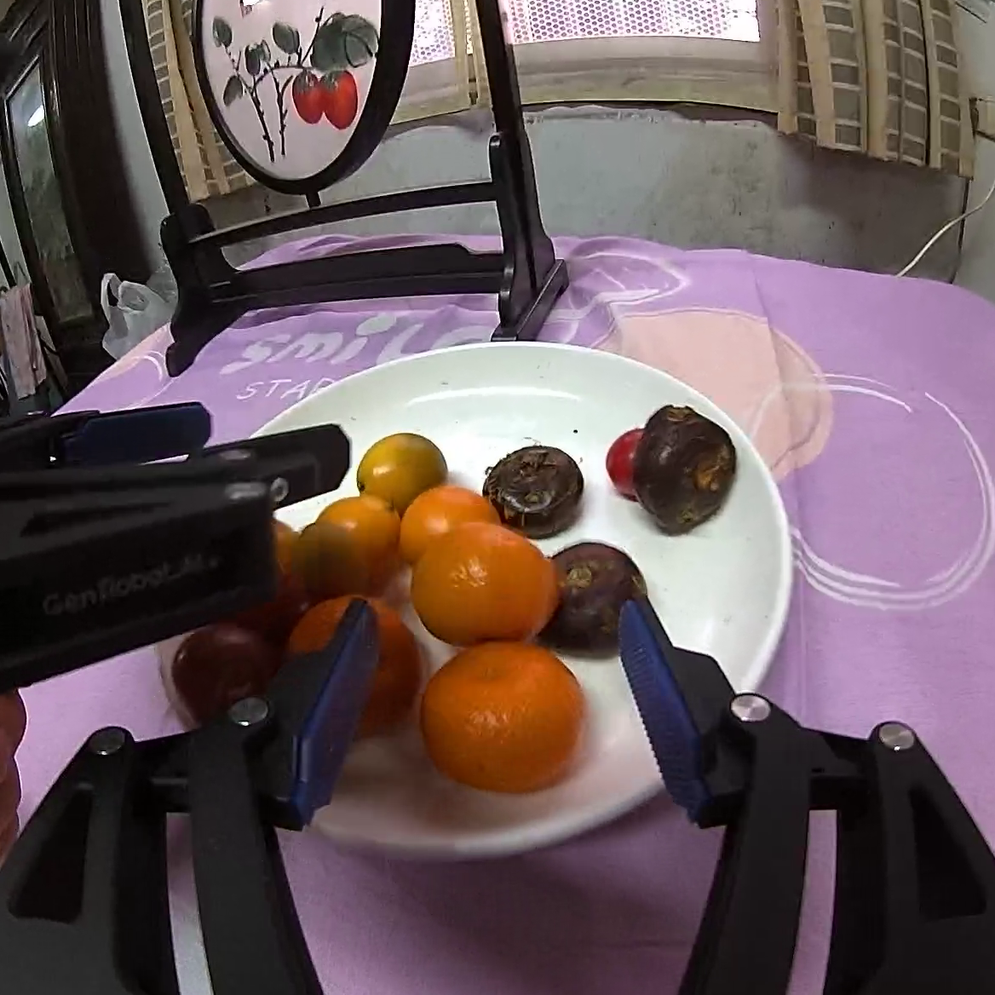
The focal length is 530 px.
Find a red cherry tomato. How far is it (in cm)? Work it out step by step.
Location: (625, 447)
Opposite edges: (619, 492), (625, 433)
Size in pixels = sqrt((625 - 619)^2 + (492 - 433)^2) = 59 px
Actual size: about 2.5 cm
Depth = focal length * actual size / size in pixels = 530 * 2.5 / 59 = 22.5 cm
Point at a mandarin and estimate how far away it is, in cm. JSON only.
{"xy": [502, 713], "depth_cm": 12.3}
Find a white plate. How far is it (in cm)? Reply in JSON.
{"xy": [720, 582], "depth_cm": 17.9}
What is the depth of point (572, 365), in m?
0.27
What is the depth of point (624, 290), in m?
0.37
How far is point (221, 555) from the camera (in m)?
0.07
